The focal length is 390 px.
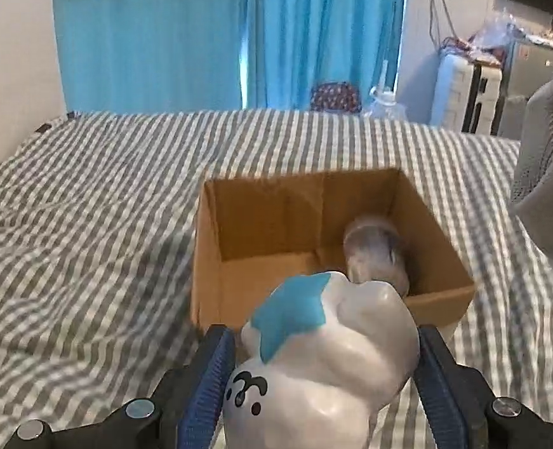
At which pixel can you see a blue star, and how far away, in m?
(291, 314), 0.092 m

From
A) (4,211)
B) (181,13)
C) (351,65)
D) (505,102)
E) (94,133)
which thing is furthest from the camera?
(351,65)

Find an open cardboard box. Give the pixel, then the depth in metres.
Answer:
(273, 269), 0.428 metres

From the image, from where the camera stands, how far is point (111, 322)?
35.7 cm

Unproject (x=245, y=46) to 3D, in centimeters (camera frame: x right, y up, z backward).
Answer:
(-20.4, 104.6, -214.1)

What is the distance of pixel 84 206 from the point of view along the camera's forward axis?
510mm

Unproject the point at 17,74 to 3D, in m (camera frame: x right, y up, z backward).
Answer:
(-0.506, 0.285, -0.590)

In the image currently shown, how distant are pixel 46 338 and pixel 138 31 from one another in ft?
3.518

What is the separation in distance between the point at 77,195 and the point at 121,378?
32.1 cm

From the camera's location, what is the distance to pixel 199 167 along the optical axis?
1.890 ft

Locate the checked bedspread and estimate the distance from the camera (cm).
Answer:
[19,307], 35.1 cm

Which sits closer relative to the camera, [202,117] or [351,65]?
[202,117]

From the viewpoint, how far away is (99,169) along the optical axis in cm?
58.7

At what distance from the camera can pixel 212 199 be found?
0.392 metres

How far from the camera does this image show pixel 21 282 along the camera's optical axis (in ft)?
1.241

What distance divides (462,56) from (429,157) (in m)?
1.413

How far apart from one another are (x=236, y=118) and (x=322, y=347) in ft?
2.213

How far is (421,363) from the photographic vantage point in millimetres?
94

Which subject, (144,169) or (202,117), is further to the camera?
(202,117)

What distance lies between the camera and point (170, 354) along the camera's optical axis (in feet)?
1.090
